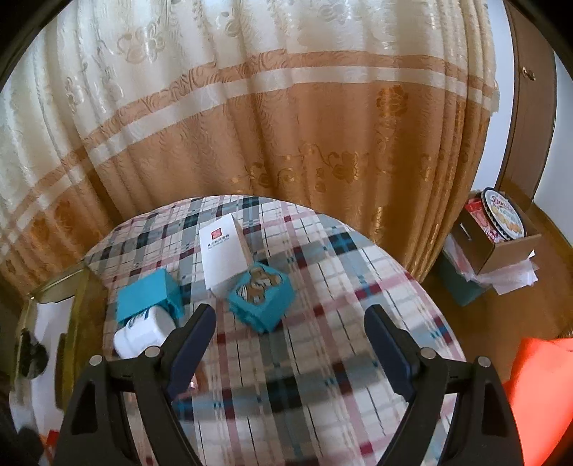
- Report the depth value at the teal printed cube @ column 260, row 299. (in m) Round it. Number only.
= 0.15
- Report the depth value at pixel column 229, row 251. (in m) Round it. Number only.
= 0.19
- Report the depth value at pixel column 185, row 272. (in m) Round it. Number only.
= 0.22
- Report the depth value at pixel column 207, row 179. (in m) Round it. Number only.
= 0.33
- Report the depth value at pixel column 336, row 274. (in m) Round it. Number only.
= 0.18
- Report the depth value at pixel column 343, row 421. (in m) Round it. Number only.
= 0.10
